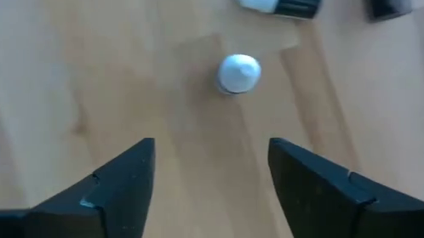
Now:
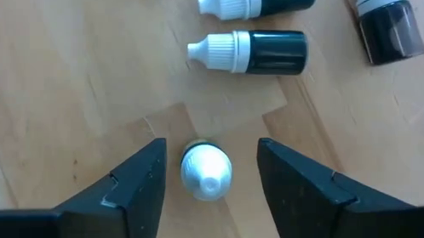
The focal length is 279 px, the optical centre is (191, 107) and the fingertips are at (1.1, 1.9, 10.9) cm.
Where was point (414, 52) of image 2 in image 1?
[404, 10]
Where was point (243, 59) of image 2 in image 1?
[271, 2]
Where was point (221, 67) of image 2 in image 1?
[253, 6]
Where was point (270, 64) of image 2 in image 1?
[291, 6]
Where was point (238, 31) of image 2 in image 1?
out of view
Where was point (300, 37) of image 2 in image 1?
out of view
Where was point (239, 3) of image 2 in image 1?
out of view
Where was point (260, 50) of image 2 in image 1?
out of view
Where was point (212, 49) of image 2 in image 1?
out of view
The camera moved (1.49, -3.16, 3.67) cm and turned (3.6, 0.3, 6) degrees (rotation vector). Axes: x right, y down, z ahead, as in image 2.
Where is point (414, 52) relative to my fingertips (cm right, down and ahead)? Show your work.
Same point in image 1: (404, 10)
Lens distortion: small
With the camera's turn undone = (404, 10) rotated by (-3.6, -0.3, -6) degrees = (387, 9)
Disparity in y = 9 - 52 = -43 px
Pixels from centre = 9 - 107 = -98 px
Depth = (focal length * move down - pixels from centre * move ahead) / disparity = (279 * (-3.16) - (-98) * 3.67) / (-43) = (-881.64 - (-359.66)) / (-43) = -521.98 / (-43) = 12.1 cm
Right of the camera = (x - centre x) * depth / focal length = (414 - 191) * 12.1 / 279 = 9.7 cm
Down from the camera = (y - centre y) * depth / focal length = (52 - 107) * 12.1 / 279 = -2.4 cm
From the fingertips = (right, down, depth) - fingertips = (9.7, -2.4, 12.1) - (1.1, 1.9, 10.9) = (8.6, -4.3, 1.2) cm
Would closing now pinch that exact spot? no
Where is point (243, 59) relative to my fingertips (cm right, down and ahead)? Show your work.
Same point in image 1: (271, 2)
Lens distortion: small
With the camera's turn undone = (271, 2) rotated by (-3.6, -0.3, -6) degrees = (257, 14)
Disparity in y = 14 - 59 = -45 px
Pixels from centre = 14 - 107 = -93 px
Depth = (focal length * move down - pixels from centre * move ahead) / disparity = (279 * (-3.16) - (-93) * 3.67) / (-45) = (-881.64 - (-341.31)) / (-45) = -540.33 / (-45) = 12.0 cm
Right of the camera = (x - centre x) * depth / focal length = (243 - 191) * 12.0 / 279 = 2.2 cm
Down from the camera = (y - centre y) * depth / focal length = (59 - 107) * 12.0 / 279 = -2.1 cm
From the fingertips = (right, down, depth) - fingertips = (2.2, -2.1, 12.0) - (1.1, 1.9, 10.9) = (1.1, -4.0, 1.1) cm
Would closing now pinch that exact spot? no
